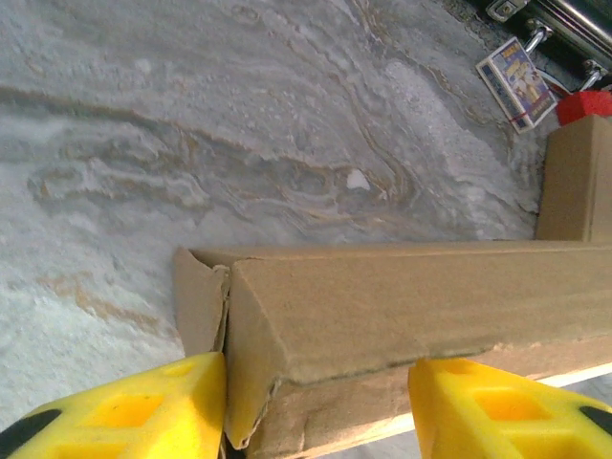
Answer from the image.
Camera-frame coordinates of the small printed card (x right, y down, z forward), in centimetres? -> [20.6, -16.4, 38.6]
